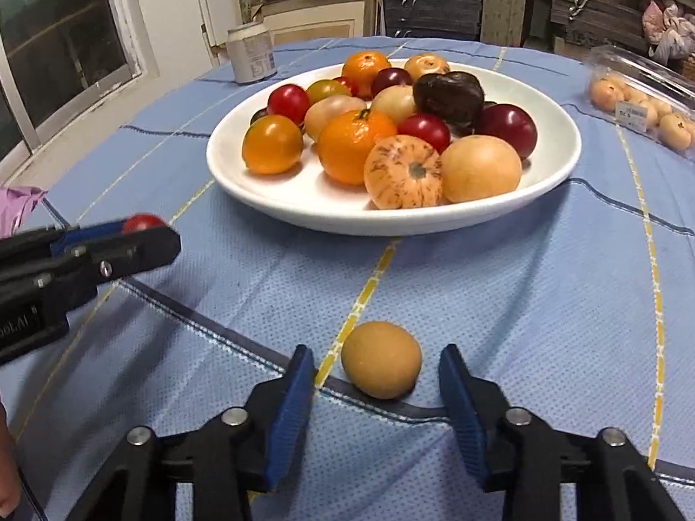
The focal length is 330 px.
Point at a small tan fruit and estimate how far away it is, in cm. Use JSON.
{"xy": [382, 367], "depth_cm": 10.8}
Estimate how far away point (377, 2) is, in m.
0.974
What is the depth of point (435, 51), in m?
0.422
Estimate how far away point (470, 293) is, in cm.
14.7
